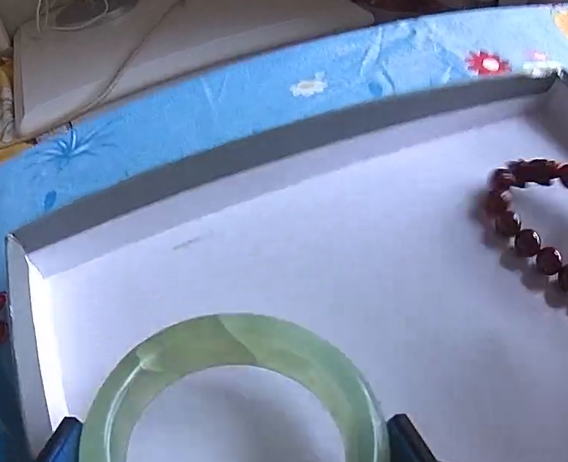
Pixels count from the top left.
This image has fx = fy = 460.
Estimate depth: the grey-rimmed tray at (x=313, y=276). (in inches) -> 6.8 inches
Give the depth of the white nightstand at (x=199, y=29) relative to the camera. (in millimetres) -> 617 millimetres
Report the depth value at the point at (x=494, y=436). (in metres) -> 0.133 metres
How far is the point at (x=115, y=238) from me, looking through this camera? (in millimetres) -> 177 millimetres
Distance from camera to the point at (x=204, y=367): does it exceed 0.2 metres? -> no
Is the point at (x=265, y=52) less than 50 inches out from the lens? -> yes
